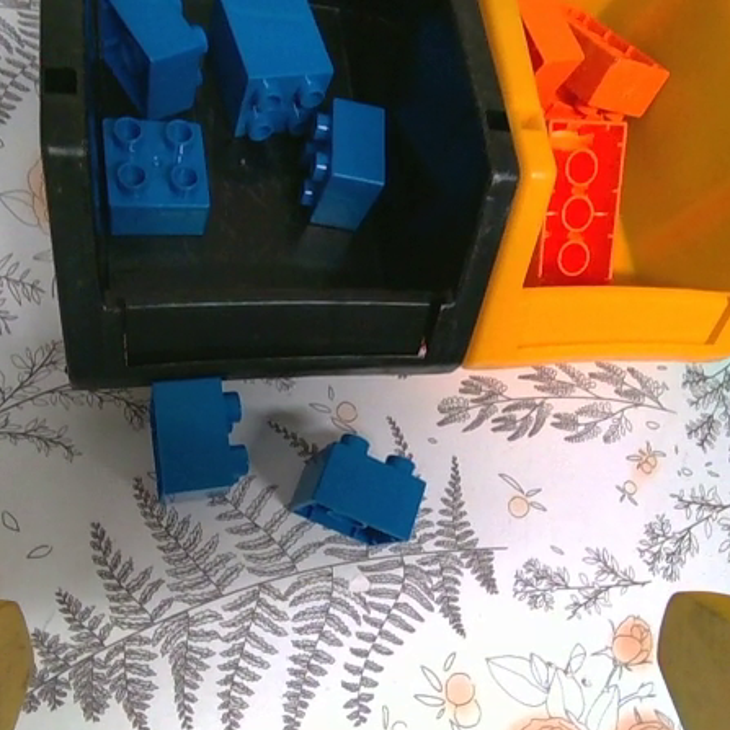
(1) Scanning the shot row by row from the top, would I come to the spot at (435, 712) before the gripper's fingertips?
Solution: No
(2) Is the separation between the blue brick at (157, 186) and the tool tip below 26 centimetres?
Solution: Yes
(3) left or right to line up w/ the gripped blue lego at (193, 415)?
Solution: Left
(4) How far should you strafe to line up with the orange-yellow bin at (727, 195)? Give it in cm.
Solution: Right by 14.6 centimetres
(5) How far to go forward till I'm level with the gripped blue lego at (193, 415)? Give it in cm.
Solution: 8.7 centimetres
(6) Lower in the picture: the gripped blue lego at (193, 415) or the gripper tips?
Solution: The gripper tips
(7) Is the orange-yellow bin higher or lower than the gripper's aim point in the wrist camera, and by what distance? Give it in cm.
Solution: Up by 3.5 centimetres
